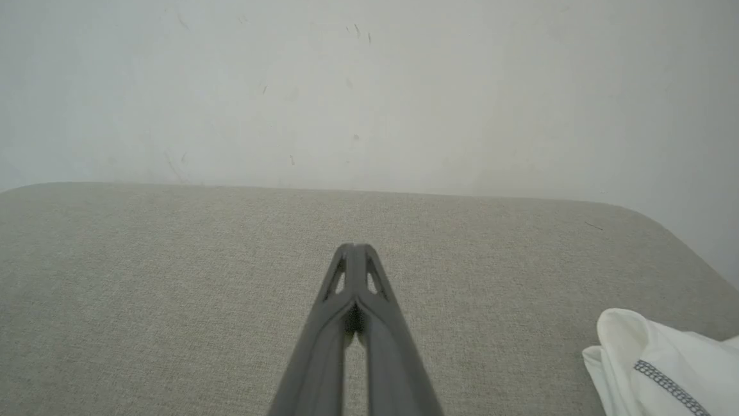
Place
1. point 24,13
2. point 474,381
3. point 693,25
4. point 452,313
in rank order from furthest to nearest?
1. point 24,13
2. point 693,25
3. point 452,313
4. point 474,381

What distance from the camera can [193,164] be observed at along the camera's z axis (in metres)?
0.634

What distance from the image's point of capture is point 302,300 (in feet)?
0.853

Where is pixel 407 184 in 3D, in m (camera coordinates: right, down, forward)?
(0.071, -0.043, 0.605)

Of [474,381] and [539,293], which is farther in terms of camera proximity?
[539,293]

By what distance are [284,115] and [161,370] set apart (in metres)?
0.449

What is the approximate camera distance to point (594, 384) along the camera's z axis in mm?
210

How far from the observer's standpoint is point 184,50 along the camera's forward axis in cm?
52.4

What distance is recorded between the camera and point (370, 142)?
57.0 centimetres

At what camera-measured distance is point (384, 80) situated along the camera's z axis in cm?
51.6

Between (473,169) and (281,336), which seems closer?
(281,336)

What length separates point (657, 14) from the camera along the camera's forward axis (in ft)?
1.411

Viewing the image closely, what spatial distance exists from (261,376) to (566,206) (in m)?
0.421

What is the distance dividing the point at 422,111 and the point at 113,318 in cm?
48.6

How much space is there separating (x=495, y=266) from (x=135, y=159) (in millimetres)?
721

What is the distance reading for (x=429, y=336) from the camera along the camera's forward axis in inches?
9.34

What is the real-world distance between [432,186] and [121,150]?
0.646m

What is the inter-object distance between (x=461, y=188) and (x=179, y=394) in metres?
0.520

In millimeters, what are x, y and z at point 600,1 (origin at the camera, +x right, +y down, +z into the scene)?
(317, -284, 432)

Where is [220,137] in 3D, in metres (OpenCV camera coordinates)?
(-0.287, -0.135, 0.598)

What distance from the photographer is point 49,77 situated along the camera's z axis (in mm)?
570

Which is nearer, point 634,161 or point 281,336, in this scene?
point 281,336

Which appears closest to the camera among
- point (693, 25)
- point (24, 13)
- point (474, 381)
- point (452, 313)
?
point (474, 381)
